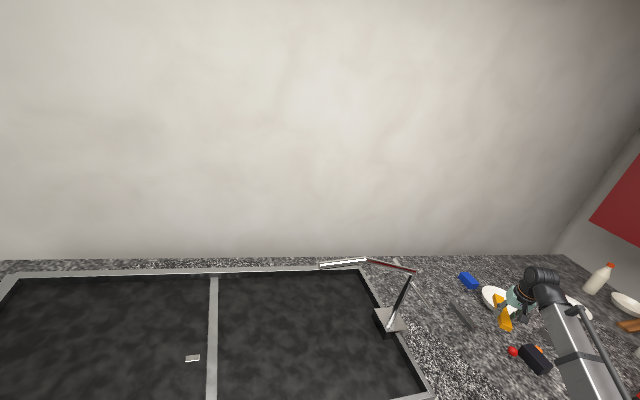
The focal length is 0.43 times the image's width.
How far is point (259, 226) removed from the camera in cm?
169.5

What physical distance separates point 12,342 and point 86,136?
2.621ft

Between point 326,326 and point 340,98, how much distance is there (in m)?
1.054

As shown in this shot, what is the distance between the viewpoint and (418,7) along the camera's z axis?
1.342 m

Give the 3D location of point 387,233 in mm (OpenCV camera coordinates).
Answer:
(474, 235, 2027)

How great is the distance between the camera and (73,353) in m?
0.807

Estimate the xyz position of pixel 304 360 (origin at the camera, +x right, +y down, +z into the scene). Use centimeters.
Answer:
(-5.1, 52.5, 94.5)

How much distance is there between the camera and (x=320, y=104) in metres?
1.438

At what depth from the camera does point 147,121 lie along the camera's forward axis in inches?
49.56

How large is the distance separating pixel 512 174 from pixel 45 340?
2.584 m

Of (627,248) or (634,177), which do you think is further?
(627,248)

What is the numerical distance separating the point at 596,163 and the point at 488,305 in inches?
72.97

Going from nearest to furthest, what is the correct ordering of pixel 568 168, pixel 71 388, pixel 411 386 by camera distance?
pixel 71 388 → pixel 411 386 → pixel 568 168

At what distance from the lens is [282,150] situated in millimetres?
1501

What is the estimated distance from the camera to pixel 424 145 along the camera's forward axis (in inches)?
68.57

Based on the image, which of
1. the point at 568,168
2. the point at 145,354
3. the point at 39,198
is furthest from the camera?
the point at 568,168

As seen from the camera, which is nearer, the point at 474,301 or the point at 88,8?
the point at 88,8

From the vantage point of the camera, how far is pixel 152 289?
3.447ft

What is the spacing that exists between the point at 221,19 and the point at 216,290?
1067mm

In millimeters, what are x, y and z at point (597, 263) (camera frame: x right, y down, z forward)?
(2332, 534, 2427)

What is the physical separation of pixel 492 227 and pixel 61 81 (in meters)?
2.769

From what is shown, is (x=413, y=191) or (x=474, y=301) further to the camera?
(x=413, y=191)

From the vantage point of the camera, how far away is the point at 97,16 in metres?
1.046
